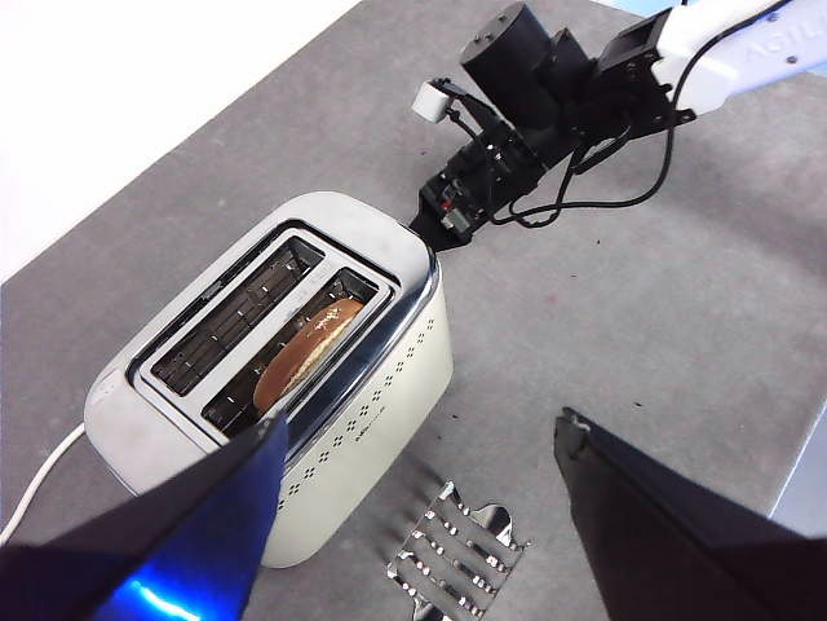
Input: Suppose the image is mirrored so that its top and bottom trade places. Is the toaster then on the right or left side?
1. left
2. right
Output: 1. left
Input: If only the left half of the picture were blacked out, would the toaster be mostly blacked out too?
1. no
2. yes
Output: 2. yes
